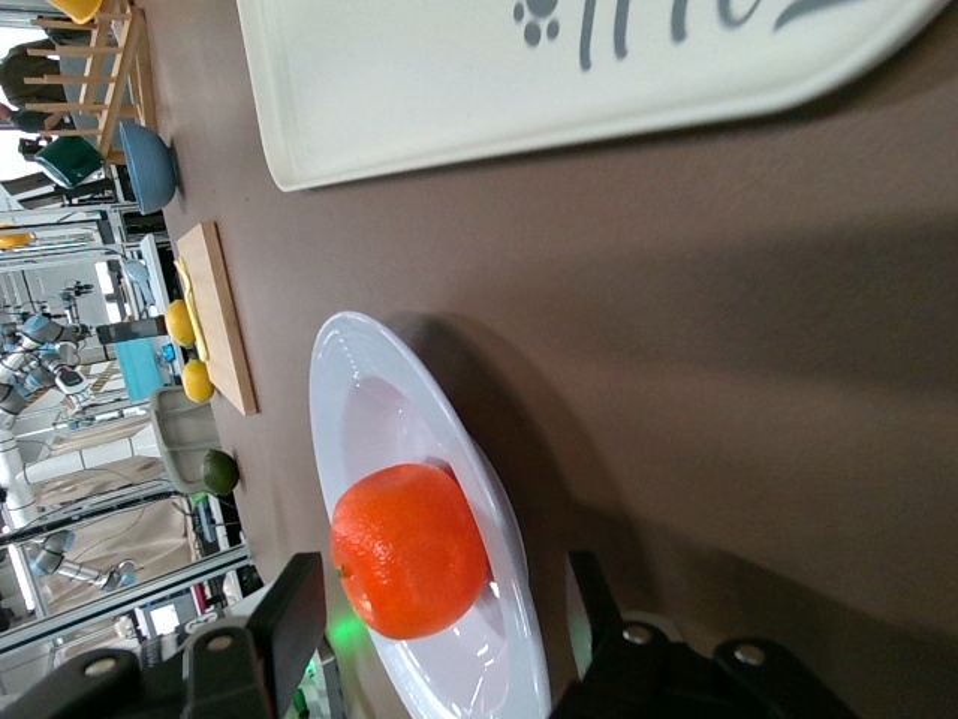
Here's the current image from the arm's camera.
to reach the plate @ (380,412) the gripper should move how much each direction in its frame
Use centimeters.
=> Left: 3.9 centimetres, up: 1.9 centimetres and forward: 13.2 centimetres.
Could you tell me how far to the left or right the orange @ (410,560) is from the fingers? Use centimeters.
=> Left: 1.5 centimetres.
remaining end effector advance to the orange @ (410,560)? Use centimeters.
=> 4.7 centimetres.
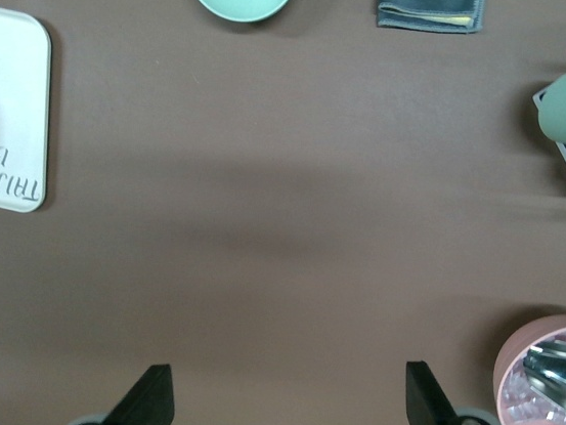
Could you tell me how far to the left or right the pink bowl @ (542,329) is from the fingers? Use centimeters.
=> Right: 29.1 centimetres.
remaining end effector advance to the pink bowl @ (542,329)? Use centimeters.
=> 30.5 centimetres.
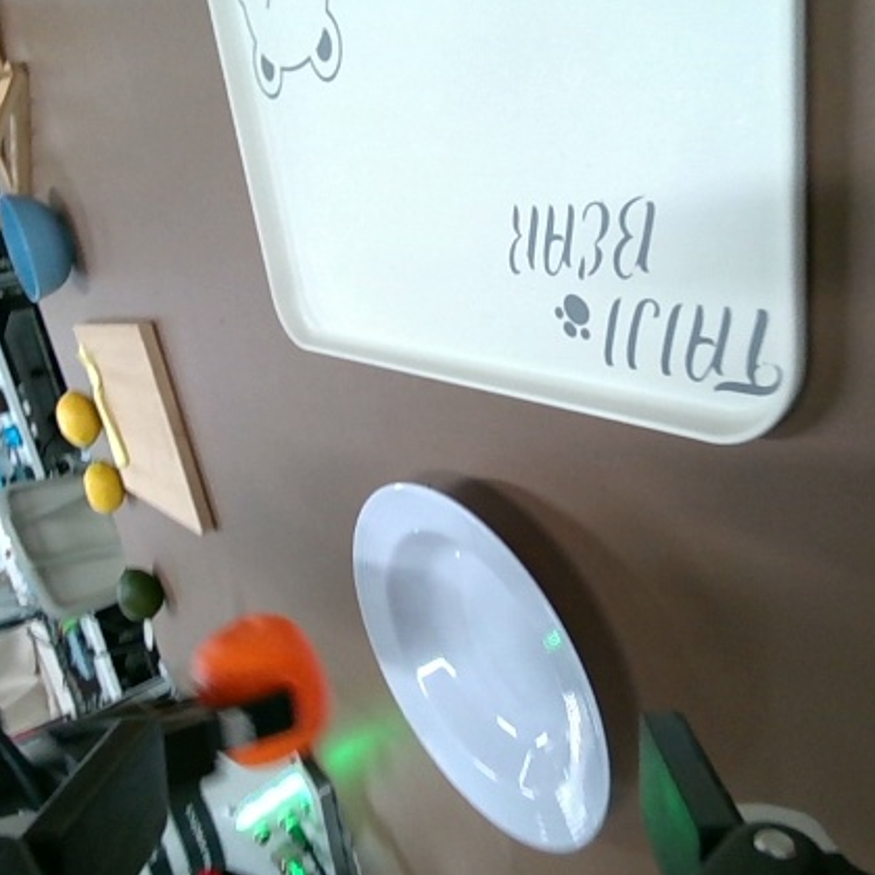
Could you tell me how far to the left or right the plate @ (479,658) is from the fingers? Use centimeters.
=> Right: 2.6 centimetres.
remaining end effector advance to the plate @ (479,658)? Use centimeters.
=> 31.2 centimetres.
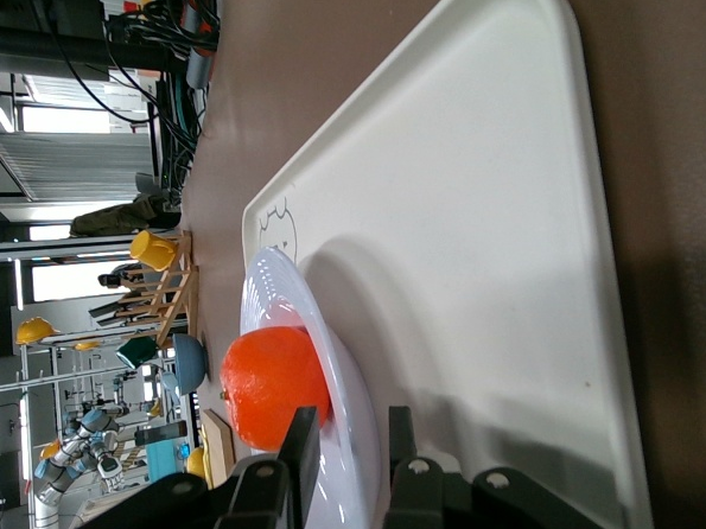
Could you tell me how far to the left or right the tray @ (439,214) is from the fingers? Use centimeters.
=> Right: 3.2 centimetres.
remaining end effector advance to the tray @ (439,214)? Use centimeters.
=> 1.7 centimetres.
